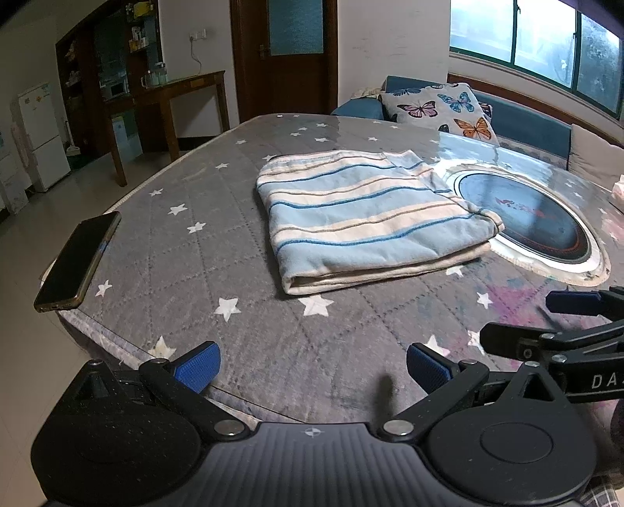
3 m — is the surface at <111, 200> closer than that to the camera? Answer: Yes
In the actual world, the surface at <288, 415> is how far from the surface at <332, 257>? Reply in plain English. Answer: Between the surface at <288, 415> and the surface at <332, 257>, the distance is 0.114 m.
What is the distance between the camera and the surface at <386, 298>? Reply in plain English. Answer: Measured from the camera, the surface at <386, 298> is 0.217 m away.
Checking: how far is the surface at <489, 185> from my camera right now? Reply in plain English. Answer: The depth of the surface at <489, 185> is 0.380 m.
